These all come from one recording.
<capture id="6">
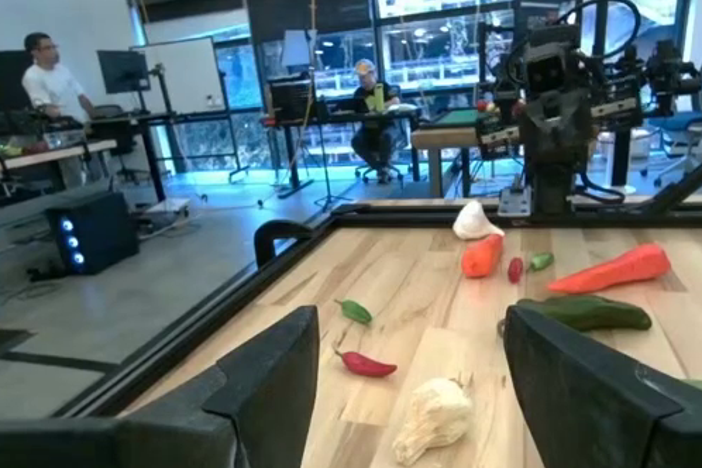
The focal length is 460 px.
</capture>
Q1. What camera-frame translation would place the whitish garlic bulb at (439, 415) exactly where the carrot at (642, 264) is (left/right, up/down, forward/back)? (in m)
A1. right 0.254; up 0.095; forward 0.194

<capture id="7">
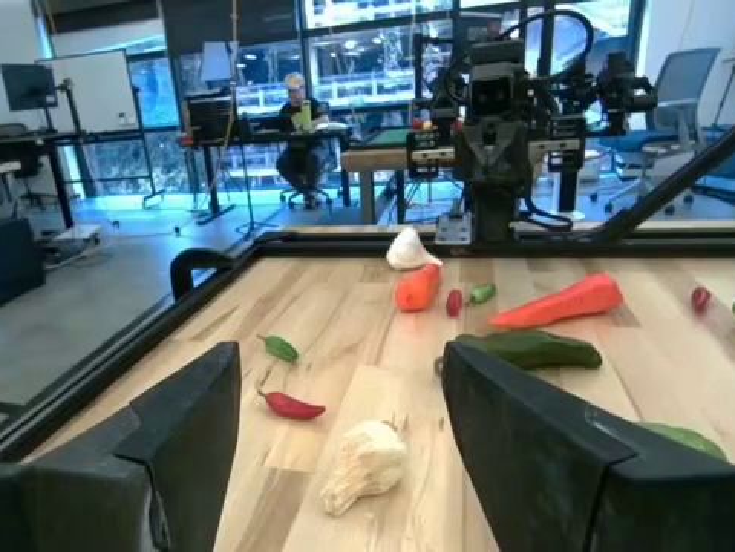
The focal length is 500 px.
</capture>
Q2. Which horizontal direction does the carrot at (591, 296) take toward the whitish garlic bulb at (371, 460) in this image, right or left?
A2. left

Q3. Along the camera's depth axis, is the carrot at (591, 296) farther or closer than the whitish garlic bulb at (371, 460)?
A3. farther

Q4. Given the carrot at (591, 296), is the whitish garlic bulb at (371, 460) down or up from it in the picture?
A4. down

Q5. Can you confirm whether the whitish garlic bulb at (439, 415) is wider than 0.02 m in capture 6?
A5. Yes

